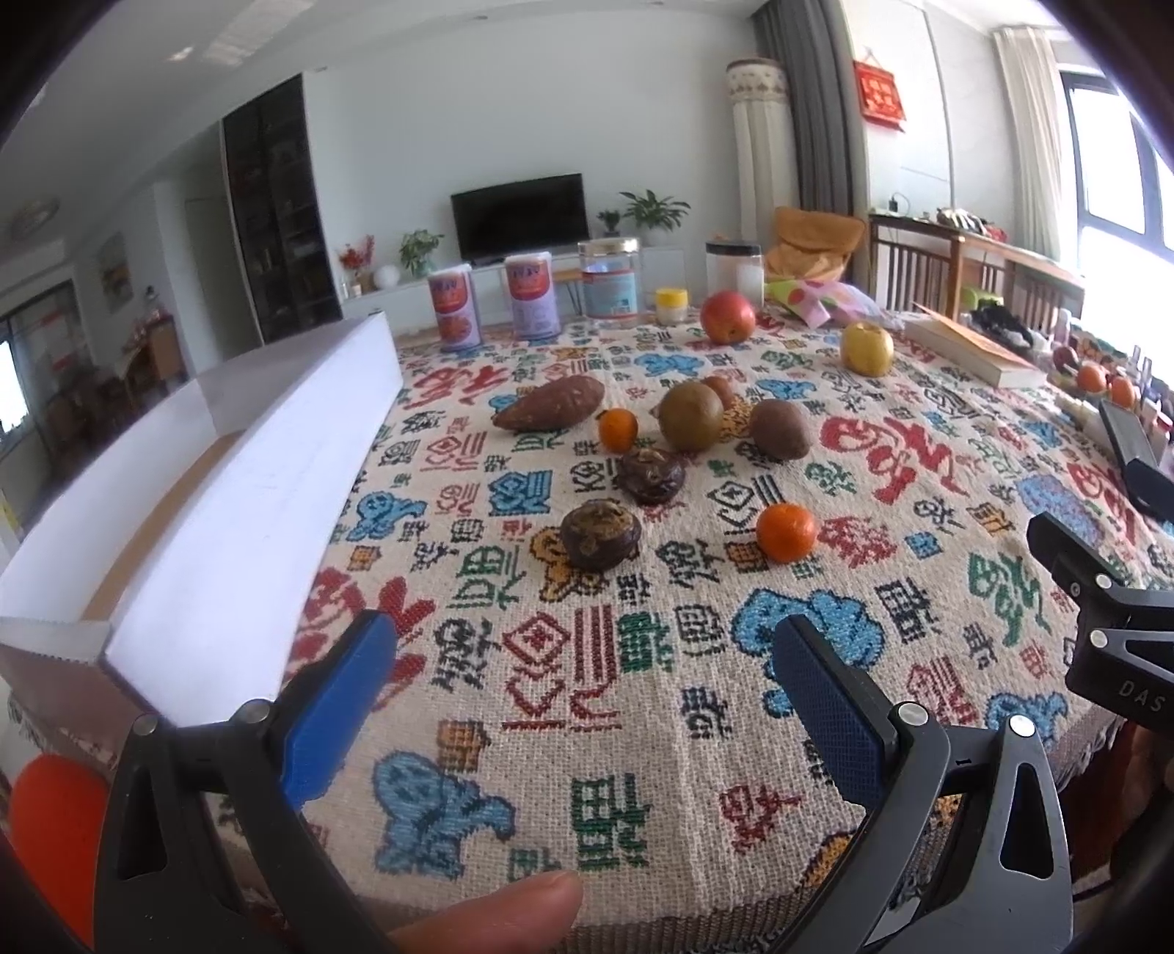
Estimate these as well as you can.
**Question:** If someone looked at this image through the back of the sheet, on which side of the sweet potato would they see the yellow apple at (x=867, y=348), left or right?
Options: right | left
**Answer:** left

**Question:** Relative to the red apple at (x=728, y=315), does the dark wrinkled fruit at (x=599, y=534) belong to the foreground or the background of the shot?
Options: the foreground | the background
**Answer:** the foreground

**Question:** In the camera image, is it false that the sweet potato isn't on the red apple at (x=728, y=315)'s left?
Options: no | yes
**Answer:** yes

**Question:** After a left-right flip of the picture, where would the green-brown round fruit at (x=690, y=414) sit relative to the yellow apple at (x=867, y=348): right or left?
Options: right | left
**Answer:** right

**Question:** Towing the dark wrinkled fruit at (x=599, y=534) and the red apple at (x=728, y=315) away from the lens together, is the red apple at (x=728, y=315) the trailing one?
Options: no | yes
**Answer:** no

